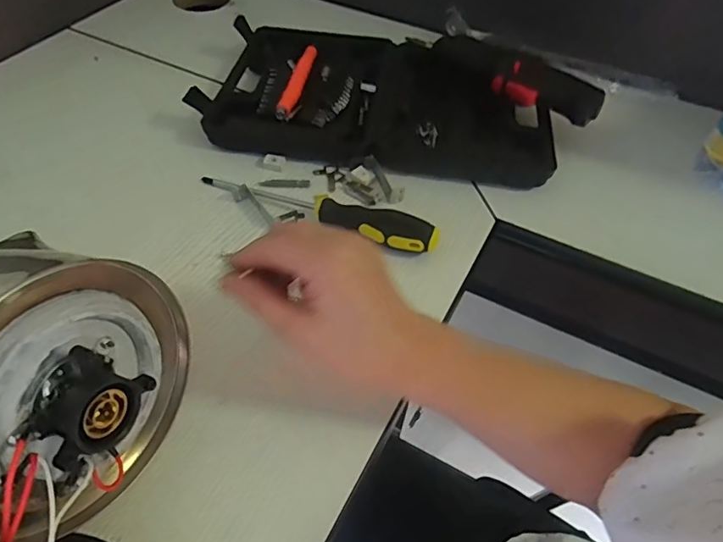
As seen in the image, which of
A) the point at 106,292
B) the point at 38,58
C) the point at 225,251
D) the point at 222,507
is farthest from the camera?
the point at 38,58

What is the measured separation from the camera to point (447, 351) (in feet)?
0.94

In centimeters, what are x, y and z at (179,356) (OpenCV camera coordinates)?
(-11.3, 5.3, 30.4)

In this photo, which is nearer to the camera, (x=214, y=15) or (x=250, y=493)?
(x=250, y=493)

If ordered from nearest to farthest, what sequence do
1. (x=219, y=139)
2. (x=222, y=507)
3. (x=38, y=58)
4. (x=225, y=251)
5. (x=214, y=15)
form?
(x=222, y=507) < (x=225, y=251) < (x=219, y=139) < (x=38, y=58) < (x=214, y=15)

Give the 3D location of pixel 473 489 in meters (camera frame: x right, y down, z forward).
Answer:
(0.116, 0.229, 0.520)

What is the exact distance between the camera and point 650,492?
0.830 ft

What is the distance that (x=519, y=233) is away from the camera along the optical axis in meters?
0.46

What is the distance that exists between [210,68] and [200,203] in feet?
0.74

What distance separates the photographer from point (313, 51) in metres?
0.58

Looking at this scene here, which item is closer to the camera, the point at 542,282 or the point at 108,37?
the point at 542,282

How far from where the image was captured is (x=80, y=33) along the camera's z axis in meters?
0.63

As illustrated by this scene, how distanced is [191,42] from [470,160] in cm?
38.0

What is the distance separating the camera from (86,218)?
1.421 ft

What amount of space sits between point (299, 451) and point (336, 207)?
0.21 m

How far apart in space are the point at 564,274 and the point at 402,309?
0.877 ft

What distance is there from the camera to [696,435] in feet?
0.84

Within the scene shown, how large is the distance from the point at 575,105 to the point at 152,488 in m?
0.47

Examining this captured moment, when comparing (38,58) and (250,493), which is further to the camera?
(38,58)

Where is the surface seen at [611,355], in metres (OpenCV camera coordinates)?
(0.273, 0.092, 0.554)

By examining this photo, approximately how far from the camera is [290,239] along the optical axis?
0.851 ft

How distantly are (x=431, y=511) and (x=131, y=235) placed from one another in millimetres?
404

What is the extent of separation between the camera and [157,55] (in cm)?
59.7
